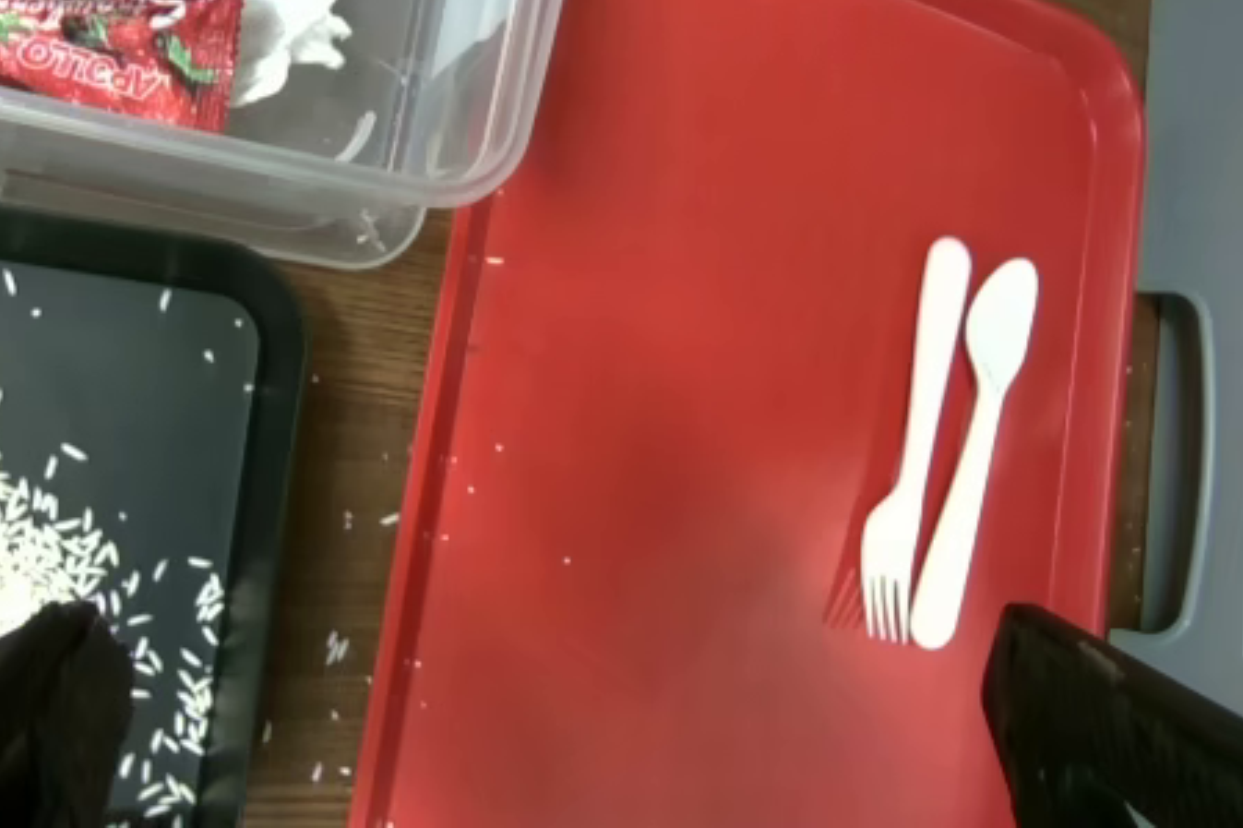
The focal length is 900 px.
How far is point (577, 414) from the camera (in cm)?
30.3
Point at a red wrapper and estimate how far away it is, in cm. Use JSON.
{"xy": [67, 1], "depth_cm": 22.0}
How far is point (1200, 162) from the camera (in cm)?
39.2
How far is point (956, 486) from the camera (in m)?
0.35
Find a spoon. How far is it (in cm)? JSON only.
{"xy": [1003, 314], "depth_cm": 36.2}
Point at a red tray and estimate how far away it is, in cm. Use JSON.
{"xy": [823, 103], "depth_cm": 34.6}
